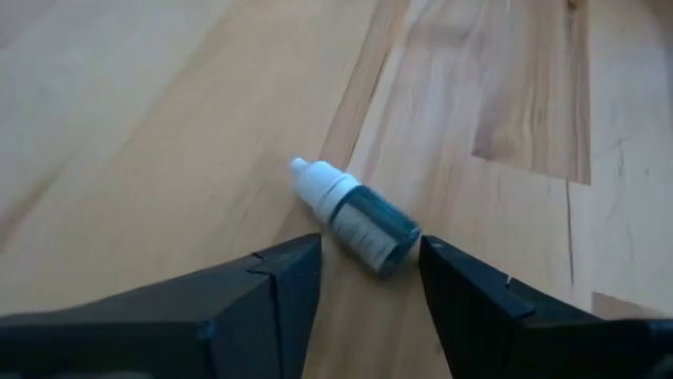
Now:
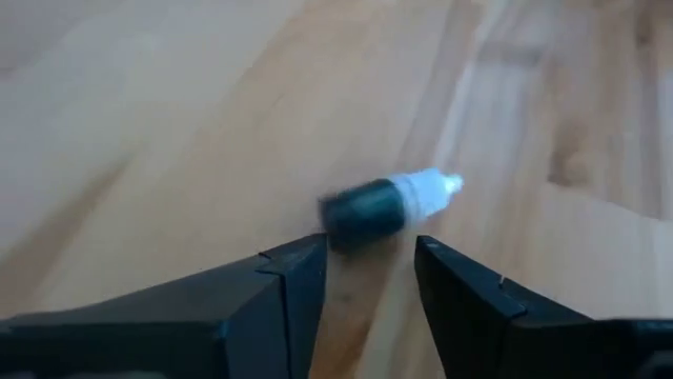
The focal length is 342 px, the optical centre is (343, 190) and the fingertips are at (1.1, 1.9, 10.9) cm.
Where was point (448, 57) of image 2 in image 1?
[375, 44]
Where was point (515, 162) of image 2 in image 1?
[441, 140]
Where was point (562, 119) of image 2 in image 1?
[488, 95]
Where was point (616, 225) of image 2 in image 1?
[541, 193]
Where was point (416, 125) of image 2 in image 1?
[341, 113]
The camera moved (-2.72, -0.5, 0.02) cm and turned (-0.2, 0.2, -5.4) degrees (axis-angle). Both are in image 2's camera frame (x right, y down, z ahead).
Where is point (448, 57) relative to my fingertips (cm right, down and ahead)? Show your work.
In image 1: (375, 44)
Lens distortion: small
Without the rotation = (375, 44) rotated by (0.2, -0.2, 5.4) degrees = (388, 46)
Disparity in x = 388 - 448 = -60 px
Pixels from centre = 388 - 343 = 45 px
Depth = (focal length * move right - pixels from centre * move ahead) / disparity = (342 * (-2.72) - 45 * 0.02) / (-60) = (-930.24 - 0.9) / (-60) = -931.14 / (-60) = 15.5 cm
Right of the camera = (x - centre x) * depth / focal length = (448 - 343) * 15.5 / 342 = 4.8 cm
Down from the camera = (y - centre y) * depth / focal length = (57 - 190) * 15.5 / 342 = -6.0 cm
Offset = (right, down, depth) - fingertips = (4.8, -6.0, 15.5) - (1.1, 1.9, 10.9) = (3.7, -7.9, 4.6) cm
If I closed now, would that point be between the fingertips? no
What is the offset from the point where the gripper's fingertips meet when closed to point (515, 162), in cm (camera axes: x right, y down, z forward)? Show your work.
In image 1: (441, 140)
Lens distortion: small
Without the rotation = (441, 140) rotated by (0.2, -0.2, 5.4) degrees = (444, 148)
Disparity in x = 444 - 515 = -71 px
Pixels from centre = 444 - 343 = 101 px
Depth = (focal length * move right - pixels from centre * move ahead) / disparity = (342 * (-2.72) - 101 * 0.02) / (-71) = (-930.24 - 2.02) / (-71) = -932.26 / (-71) = 13.1 cm
Right of the camera = (x - centre x) * depth / focal length = (515 - 343) * 13.1 / 342 = 6.6 cm
Down from the camera = (y - centre y) * depth / focal length = (162 - 190) * 13.1 / 342 = -1.1 cm
Offset = (right, down, depth) - fingertips = (6.6, -1.1, 13.1) - (1.1, 1.9, 10.9) = (5.5, -3.0, 2.2) cm
If I closed now, would that point be between the fingertips? no
